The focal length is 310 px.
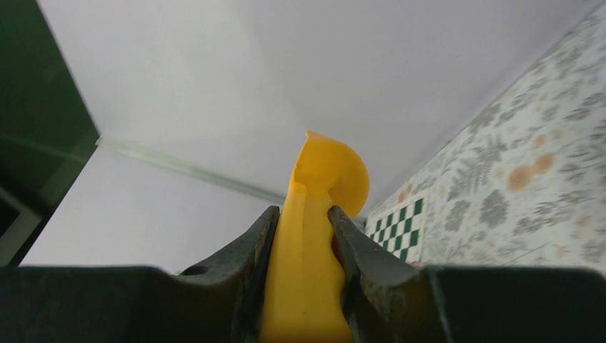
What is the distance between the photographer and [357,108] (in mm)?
676

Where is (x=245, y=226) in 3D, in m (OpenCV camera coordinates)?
(-0.200, 0.169, 1.022)

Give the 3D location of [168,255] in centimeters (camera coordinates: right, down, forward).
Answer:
(-41.5, 24.3, 92.7)

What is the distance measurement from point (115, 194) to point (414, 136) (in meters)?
0.906

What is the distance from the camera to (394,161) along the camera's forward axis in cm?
80.0

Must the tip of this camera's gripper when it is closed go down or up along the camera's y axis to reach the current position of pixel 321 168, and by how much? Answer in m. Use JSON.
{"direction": "up", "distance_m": 0.022}

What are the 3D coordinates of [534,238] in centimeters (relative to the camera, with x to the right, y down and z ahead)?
(28.7, 8.0, 38.5)

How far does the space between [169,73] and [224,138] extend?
228 millimetres

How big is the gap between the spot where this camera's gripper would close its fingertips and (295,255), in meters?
0.054

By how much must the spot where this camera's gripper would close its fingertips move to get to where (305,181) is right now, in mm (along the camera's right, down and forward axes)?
(1, -15, 13)

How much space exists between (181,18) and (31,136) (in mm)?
1960

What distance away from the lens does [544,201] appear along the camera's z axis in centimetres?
38.8

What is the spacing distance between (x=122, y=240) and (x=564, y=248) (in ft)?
3.360

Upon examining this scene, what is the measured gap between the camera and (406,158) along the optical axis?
77.5 cm

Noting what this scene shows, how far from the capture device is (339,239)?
0.102m

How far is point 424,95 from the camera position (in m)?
0.608

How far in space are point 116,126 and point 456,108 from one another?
3.120 ft

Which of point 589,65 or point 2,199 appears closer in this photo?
point 589,65

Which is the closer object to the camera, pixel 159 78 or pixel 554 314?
pixel 554 314

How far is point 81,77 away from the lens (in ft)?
2.603

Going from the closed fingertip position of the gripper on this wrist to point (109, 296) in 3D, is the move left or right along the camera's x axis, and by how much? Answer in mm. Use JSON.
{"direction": "left", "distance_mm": 20}

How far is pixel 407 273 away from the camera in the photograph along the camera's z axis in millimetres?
71

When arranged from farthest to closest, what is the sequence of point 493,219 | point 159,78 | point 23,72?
point 23,72 > point 159,78 > point 493,219

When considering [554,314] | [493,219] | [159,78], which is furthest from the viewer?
[159,78]

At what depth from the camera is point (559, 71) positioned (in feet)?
1.416

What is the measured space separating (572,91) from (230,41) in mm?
559
